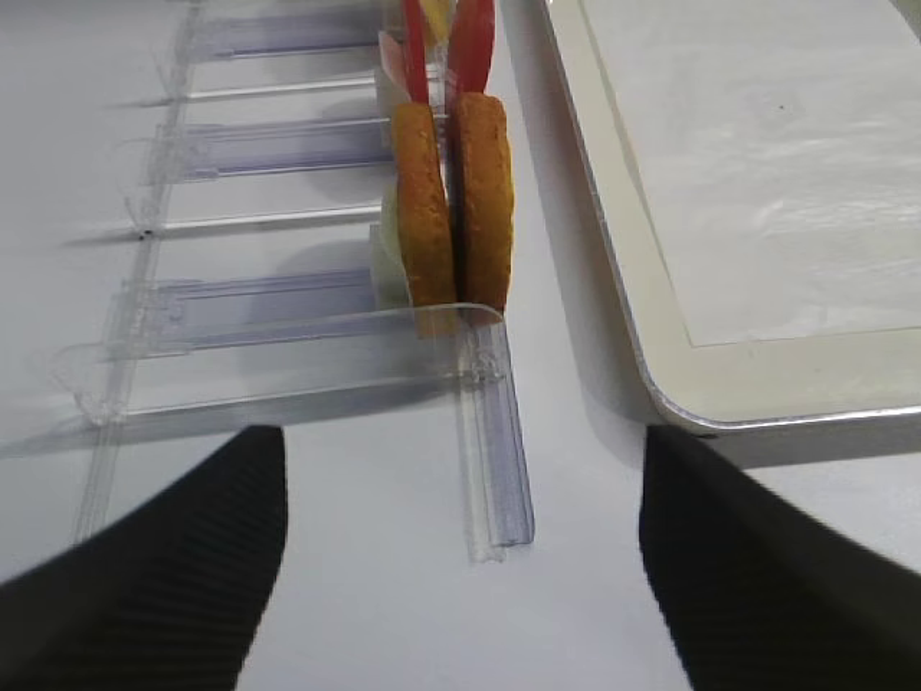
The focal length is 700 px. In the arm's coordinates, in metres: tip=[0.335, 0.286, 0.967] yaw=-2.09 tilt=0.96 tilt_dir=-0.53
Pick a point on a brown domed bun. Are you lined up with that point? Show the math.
Brown domed bun: at (481, 144)
Spot straight below the gripper: (460, 644)
Offset right in the image ≈ 0.009 m
Offset up in the image ≈ 0.154 m
Image right, in the arm's axes = (cos(yaw), sin(yaw)) = (cos(-2.09), sin(-2.09)) = (-0.496, -0.868)
Image up, in the arm's axes = (-sin(yaw), cos(yaw)) = (0.868, -0.496)
Move = offset right · image right + offset up · image up = 0.009 · (-0.496, -0.868) + 0.154 · (0.868, -0.496) = (0.129, -0.084) m
New position = tip + move = (0.335, 0.286) + (0.129, -0.084) = (0.464, 0.202) m
Distance to move = √(0.129² + (-0.084)²) = 0.154 m
Lined up (within 0.02 m)? 0.154 ≥ 0.02, so no
